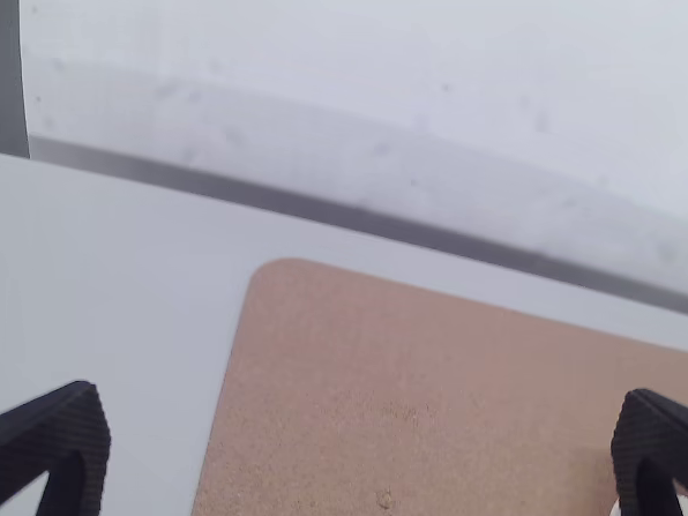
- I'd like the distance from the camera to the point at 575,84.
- About 51.9 centimeters from the camera.
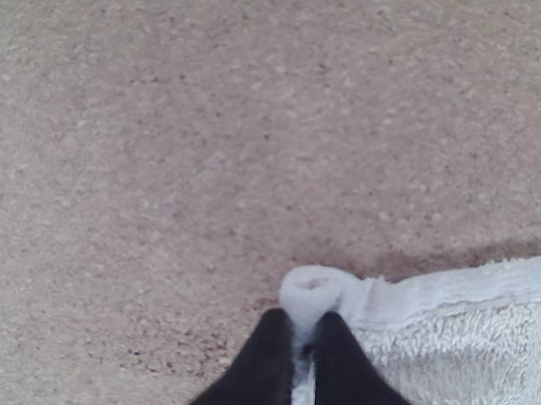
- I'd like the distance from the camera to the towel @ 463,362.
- About 12.2 centimeters from the camera.
